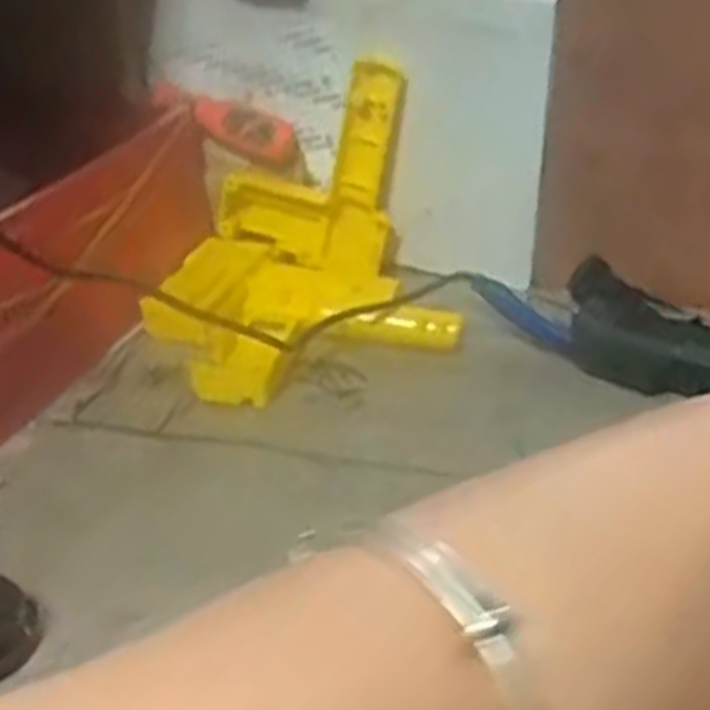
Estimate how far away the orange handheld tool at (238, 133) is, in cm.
70.2
